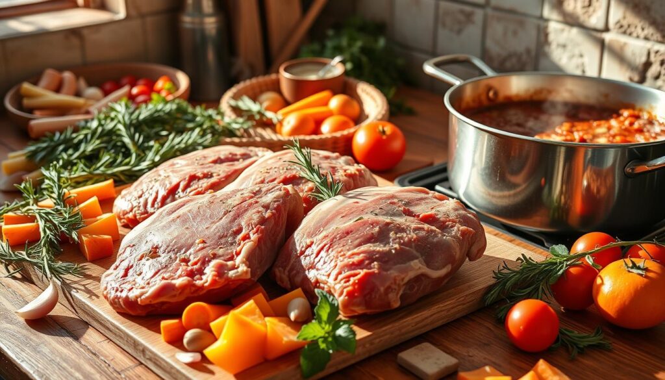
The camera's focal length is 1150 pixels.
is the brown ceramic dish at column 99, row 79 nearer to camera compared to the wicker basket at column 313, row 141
No.

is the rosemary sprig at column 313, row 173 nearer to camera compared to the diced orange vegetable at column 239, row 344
No.

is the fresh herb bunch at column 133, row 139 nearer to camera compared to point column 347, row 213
No.

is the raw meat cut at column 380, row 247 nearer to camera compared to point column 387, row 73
Yes.

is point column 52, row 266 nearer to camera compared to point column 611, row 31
Yes.

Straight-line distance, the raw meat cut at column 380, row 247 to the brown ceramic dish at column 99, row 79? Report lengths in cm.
About 70.7 cm.

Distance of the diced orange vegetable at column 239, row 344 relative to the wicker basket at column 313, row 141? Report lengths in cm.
About 39.7 cm.

